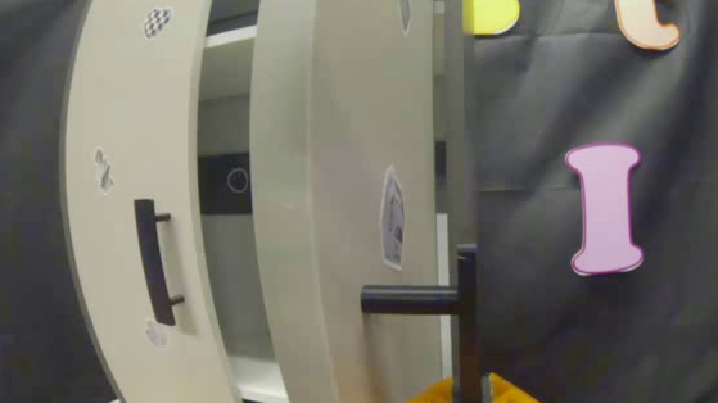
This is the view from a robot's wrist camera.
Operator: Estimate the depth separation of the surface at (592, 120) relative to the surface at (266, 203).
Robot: Approx. 65.9 cm
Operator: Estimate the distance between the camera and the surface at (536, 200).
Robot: Approx. 79.6 cm
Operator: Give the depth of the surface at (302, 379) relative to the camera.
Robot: Approx. 10.3 cm
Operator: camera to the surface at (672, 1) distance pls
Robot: Approx. 67.6 cm
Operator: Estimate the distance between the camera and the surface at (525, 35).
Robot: Approx. 79.2 cm
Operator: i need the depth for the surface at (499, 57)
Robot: Approx. 80.3 cm
